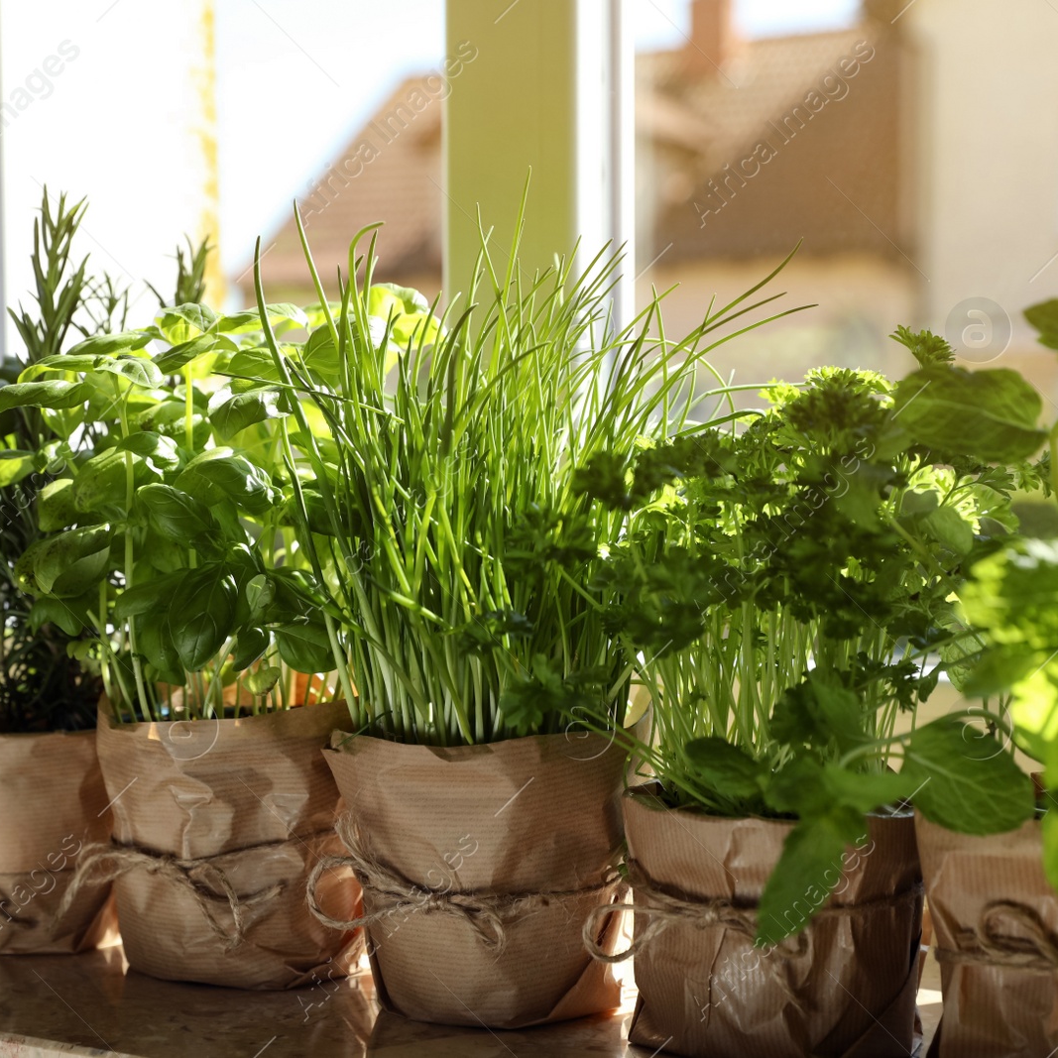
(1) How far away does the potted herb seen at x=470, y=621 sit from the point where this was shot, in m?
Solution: 0.752 meters
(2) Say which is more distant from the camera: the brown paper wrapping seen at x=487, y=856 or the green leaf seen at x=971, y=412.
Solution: the brown paper wrapping
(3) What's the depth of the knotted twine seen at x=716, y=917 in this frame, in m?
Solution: 0.726 meters
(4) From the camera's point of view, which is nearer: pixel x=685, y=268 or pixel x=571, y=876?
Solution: pixel x=571, y=876
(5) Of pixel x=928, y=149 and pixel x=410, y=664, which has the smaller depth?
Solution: pixel x=410, y=664
